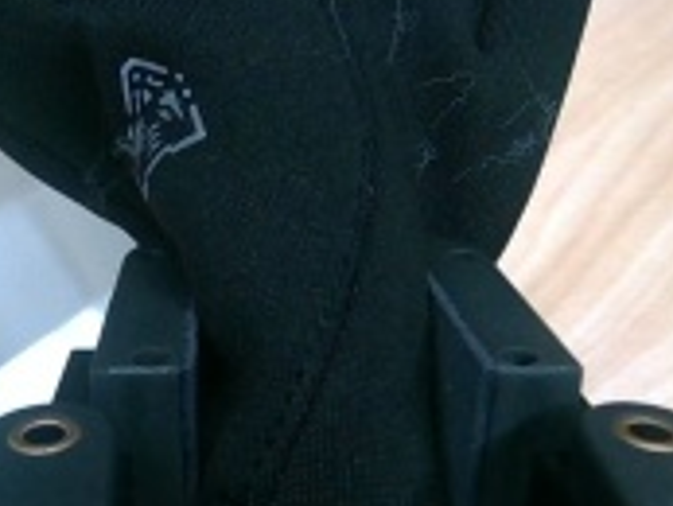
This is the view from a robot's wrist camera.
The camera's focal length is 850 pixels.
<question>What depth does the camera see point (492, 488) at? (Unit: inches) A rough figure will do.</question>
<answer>3 in.</answer>
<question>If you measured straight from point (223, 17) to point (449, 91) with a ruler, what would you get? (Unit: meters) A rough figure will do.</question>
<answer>0.03 m.</answer>
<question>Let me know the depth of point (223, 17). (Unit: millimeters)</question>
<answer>101 mm.</answer>
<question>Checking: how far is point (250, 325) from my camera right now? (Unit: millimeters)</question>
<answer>95 mm.</answer>
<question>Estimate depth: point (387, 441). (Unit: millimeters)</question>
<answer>93 mm.</answer>
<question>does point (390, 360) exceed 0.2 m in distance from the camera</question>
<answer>Nope.</answer>
